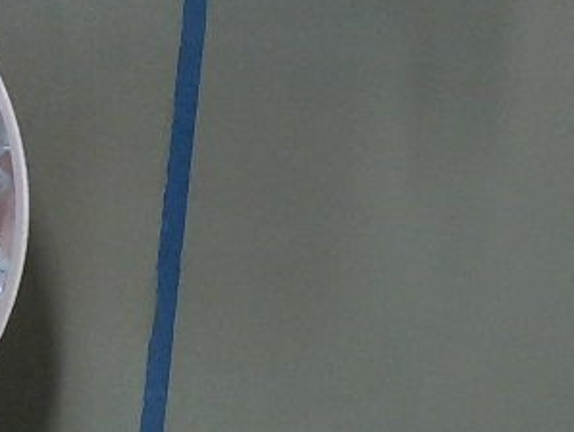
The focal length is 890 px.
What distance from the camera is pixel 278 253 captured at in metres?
0.376

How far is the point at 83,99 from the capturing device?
0.366 meters

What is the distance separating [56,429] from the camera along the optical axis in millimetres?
373

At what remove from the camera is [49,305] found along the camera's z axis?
0.370 m

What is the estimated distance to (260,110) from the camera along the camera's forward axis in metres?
0.372

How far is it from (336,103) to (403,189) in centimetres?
4.6

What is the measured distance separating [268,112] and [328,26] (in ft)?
0.143

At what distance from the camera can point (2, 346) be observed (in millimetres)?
370

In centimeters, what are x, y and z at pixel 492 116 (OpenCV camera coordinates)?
(8.5, -4.2, 38.0)

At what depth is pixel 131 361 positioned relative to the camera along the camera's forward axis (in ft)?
1.228

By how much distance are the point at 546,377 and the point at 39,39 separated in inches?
10.09

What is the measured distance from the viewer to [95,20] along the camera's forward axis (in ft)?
1.196

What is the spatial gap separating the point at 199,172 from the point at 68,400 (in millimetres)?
111

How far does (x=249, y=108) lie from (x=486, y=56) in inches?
3.98

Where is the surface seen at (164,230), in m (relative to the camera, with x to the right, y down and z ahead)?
(-0.052, 0.006, 0.372)

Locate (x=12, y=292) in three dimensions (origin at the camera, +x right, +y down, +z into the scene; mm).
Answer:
(-86, 24, 273)

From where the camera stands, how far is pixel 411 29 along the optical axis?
0.375 metres

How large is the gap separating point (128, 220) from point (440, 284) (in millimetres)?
134
